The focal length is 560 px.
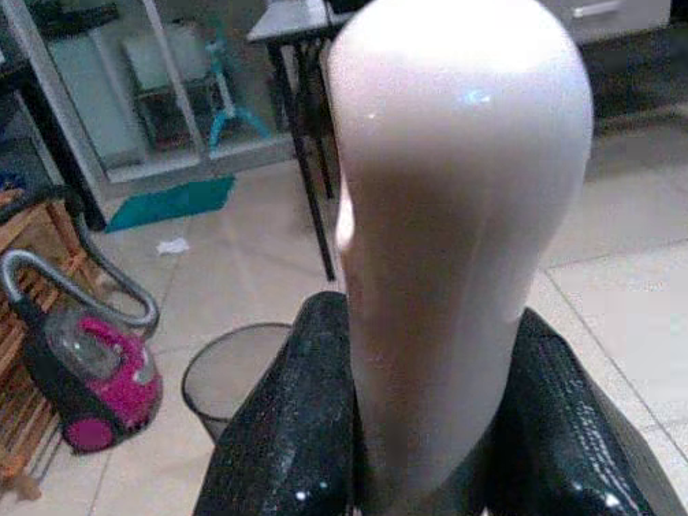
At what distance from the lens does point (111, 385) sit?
3.679 feet

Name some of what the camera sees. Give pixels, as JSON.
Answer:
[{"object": "pale pink plastic broom handle", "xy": [453, 215]}]

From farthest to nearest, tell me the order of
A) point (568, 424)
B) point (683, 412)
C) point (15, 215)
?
1. point (15, 215)
2. point (683, 412)
3. point (568, 424)

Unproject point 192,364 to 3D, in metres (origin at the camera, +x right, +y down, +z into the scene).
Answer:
(-0.259, 0.183, 0.962)

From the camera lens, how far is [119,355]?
1.16m

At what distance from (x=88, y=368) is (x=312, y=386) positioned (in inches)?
46.03

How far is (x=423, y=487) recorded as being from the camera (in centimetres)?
6.7

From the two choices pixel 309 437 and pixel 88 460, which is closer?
pixel 309 437

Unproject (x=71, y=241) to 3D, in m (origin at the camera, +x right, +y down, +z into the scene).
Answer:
(-0.671, -0.040, 1.406)

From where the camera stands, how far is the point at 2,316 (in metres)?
1.24

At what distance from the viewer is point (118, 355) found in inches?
45.46

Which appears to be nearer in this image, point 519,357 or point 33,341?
point 519,357

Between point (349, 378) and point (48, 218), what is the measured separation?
1.51 meters

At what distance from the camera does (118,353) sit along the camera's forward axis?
45.55 inches

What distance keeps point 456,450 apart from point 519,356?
0.044ft

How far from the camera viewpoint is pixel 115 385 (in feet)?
3.69

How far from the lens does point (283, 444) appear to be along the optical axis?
0.186 feet
